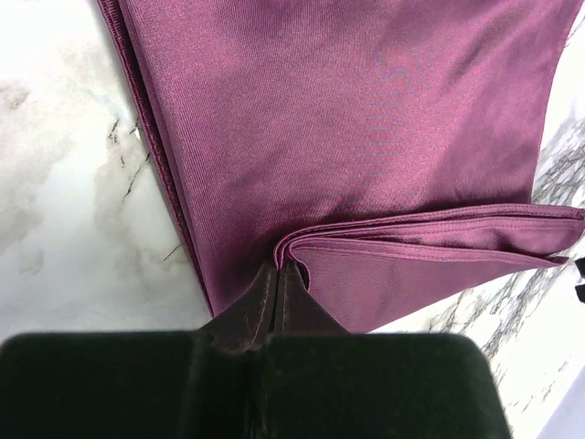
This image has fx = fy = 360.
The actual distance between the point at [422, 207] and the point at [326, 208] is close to 0.062 metres.
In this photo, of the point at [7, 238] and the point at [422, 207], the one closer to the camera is the point at [7, 238].
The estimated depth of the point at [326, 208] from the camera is 0.161 metres.
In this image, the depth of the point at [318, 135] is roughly 0.150 metres.
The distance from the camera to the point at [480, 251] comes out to 0.218 metres.
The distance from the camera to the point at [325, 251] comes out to 0.166 metres.
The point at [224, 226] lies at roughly 0.138 metres from the camera.
